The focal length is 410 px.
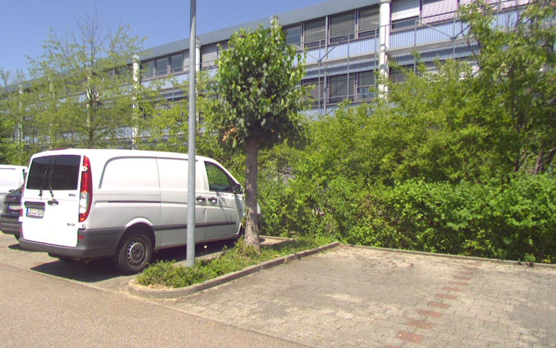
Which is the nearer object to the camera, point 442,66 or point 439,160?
point 439,160

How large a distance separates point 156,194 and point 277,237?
4.32 m

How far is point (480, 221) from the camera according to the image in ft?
25.7

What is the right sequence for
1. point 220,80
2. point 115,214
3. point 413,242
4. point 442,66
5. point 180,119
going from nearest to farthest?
point 115,214 < point 220,80 < point 413,242 < point 442,66 < point 180,119

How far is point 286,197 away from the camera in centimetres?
1010

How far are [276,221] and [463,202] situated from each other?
3.88 meters

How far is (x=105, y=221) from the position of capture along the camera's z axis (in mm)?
5521

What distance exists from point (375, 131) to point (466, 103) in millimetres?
1869

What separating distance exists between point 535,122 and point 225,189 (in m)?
7.68

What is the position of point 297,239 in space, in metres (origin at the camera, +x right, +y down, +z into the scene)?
(0.42, 1.43, 9.43)

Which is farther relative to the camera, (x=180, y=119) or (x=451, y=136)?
(x=180, y=119)

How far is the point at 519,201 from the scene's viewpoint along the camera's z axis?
24.5 ft

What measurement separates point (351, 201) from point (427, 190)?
1651 millimetres

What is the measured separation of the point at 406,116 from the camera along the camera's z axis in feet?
30.5

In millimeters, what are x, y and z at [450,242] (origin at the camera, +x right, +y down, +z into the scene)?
(3192, 1253, 8243)

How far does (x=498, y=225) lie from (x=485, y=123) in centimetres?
309

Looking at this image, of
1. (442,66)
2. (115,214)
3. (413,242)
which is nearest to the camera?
(115,214)

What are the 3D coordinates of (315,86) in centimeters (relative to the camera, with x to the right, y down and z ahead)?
(57, -134, 668)

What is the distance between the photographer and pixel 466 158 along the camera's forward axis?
28.4 feet

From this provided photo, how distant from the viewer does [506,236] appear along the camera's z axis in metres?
7.75

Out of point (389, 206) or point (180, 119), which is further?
point (180, 119)

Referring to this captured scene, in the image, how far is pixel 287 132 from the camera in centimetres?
724

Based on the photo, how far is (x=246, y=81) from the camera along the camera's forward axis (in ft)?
22.3
